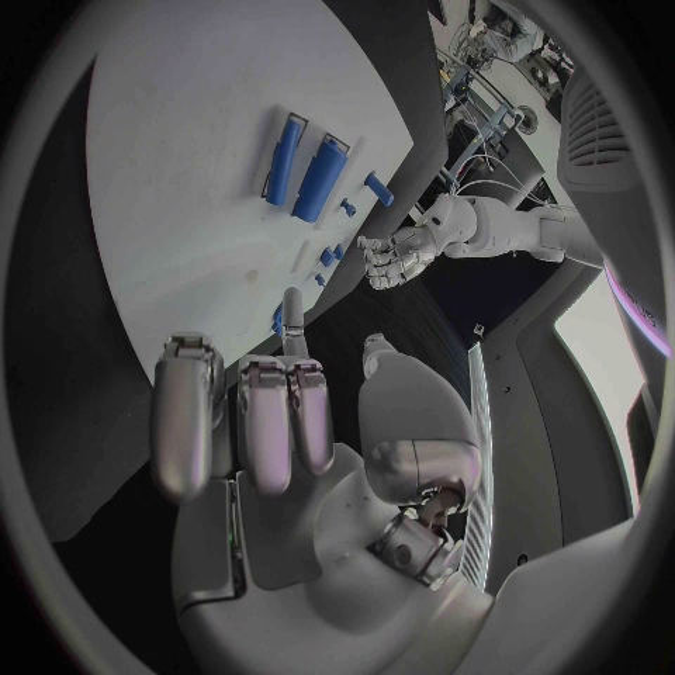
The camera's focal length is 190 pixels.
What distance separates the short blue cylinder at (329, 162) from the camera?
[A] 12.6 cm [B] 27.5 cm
A
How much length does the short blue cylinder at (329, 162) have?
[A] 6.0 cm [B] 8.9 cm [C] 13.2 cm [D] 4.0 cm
A
